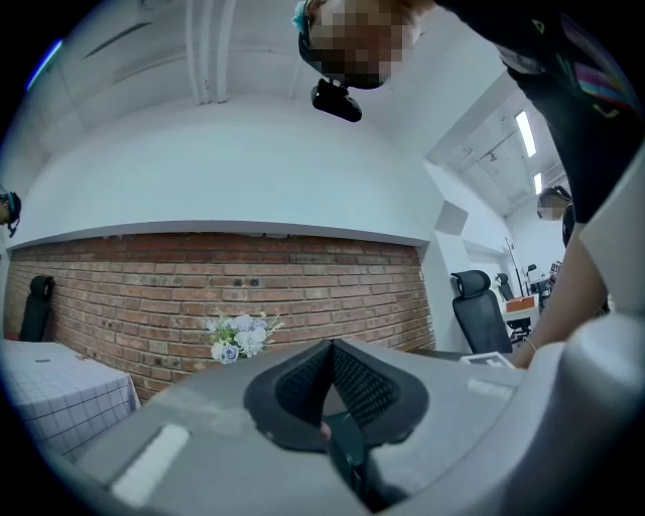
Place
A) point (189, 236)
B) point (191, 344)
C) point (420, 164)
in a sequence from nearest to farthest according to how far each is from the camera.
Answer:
point (191, 344)
point (189, 236)
point (420, 164)

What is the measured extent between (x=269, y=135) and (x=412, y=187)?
107.9 centimetres

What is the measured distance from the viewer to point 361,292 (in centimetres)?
75.8

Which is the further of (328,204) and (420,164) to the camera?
(420,164)

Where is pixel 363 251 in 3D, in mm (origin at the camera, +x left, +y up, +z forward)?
(-222, 50, 851)

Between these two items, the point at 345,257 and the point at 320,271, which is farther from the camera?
the point at 345,257

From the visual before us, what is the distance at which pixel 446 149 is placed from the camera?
0.89m

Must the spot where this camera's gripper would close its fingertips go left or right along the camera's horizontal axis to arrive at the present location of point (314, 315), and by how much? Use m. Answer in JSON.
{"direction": "left", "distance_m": 0.050}

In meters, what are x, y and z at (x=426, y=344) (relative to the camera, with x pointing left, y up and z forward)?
(-0.646, -0.532, 0.781)

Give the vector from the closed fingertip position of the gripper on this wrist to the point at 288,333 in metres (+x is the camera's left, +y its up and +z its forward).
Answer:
(0.157, -0.252, 0.480)

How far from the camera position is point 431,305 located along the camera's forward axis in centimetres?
88.1

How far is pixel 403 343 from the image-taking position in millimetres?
733

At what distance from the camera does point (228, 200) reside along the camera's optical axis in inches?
22.43

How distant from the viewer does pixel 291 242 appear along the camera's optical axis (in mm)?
735

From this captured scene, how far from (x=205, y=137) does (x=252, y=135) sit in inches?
12.10

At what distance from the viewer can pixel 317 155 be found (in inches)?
33.47

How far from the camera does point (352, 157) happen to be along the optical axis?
96.0 centimetres

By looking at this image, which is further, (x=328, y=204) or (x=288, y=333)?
(x=328, y=204)

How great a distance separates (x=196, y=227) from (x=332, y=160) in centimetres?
85.2

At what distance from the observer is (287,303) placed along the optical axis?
0.63 m

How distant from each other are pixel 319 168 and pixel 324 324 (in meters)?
0.84

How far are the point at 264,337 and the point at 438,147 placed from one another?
1654 millimetres

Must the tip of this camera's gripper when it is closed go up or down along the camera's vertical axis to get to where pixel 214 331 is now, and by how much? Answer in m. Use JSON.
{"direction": "down", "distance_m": 0.138}

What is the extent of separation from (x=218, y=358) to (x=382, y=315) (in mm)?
735

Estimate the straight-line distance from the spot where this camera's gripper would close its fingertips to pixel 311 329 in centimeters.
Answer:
57.3

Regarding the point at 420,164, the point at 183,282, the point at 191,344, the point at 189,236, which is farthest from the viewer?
the point at 420,164

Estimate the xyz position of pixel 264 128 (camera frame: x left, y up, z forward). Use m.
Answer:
(0.412, 0.909, 0.812)
